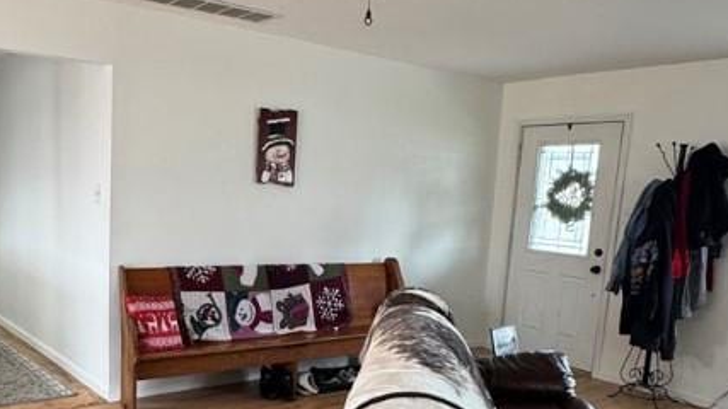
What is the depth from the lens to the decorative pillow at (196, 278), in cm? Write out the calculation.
Edges: (175, 278), (223, 279)
Physical size across the view ~ 31.2 cm
Size in pixels = sqrt((223 - 175)**2 + (279 - 278)**2) = 48 px
Focal length ~ 680 px
Depth = focal length * physical size / size in pixels = 680 * 31.2 / 48 = 442.0 cm
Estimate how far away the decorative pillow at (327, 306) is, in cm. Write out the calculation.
Edges: (326, 275), (333, 330)
Physical size across the view ~ 40.3 cm
Size in pixels = sqrt((333 - 326)**2 + (330 - 275)**2) = 55 px
Depth = focal length * physical size / size in pixels = 680 * 40.3 / 55 = 498.3 cm
